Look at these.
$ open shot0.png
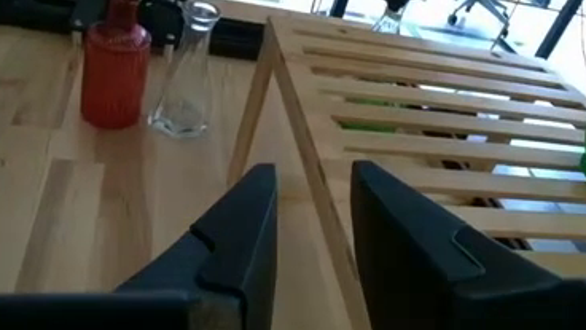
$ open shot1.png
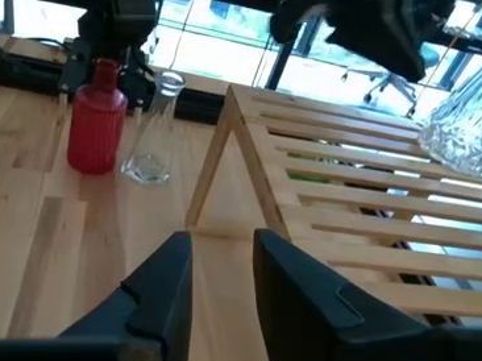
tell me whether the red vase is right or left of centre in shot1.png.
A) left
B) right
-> A
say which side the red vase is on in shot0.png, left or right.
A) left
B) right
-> A
